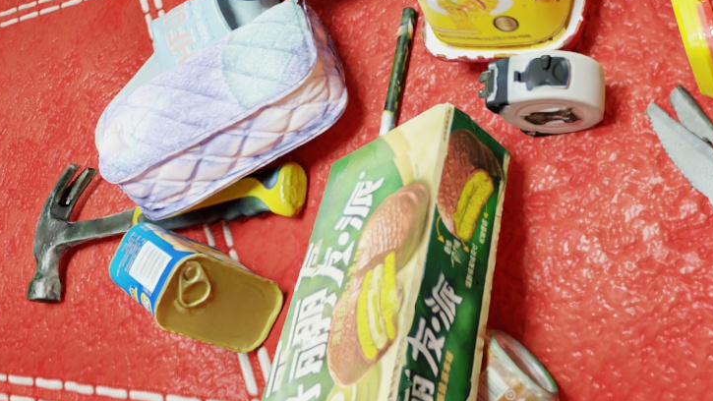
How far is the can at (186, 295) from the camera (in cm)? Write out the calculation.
Edges: (112, 259), (274, 324)
Physical size across the view: about 12.8 cm
Apparent size = sqrt((274 - 112)^2 + (324 - 259)^2) = 175 px
Focal length: about 900 px
Distance from the camera = focal length * physical size / apparent size = 900 * 12.8 / 175 = 65.8 cm
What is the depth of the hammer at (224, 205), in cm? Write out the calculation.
Edges: (30, 281), (308, 180)
Physical size across the view: about 25.4 cm
Apparent size = sqrt((308 - 30)^2 + (281 - 180)^2) = 296 px
Distance from the camera = focal length * physical size / apparent size = 900 * 25.4 / 296 = 77.2 cm
